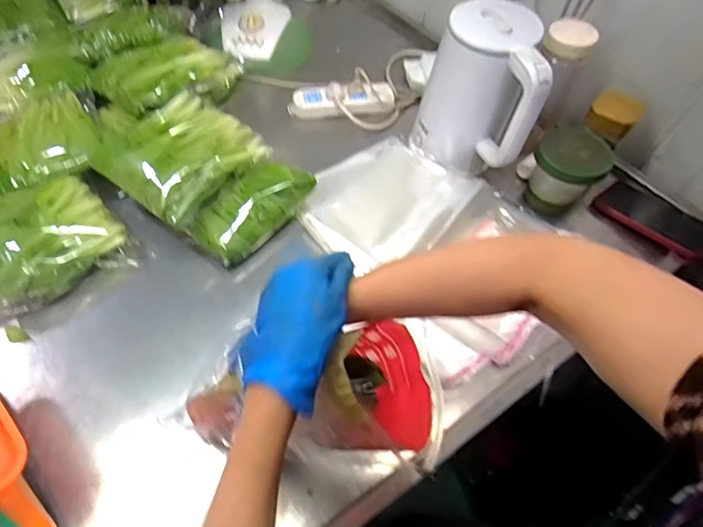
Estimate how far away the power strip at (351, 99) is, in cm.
90.2
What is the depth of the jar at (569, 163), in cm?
74.9
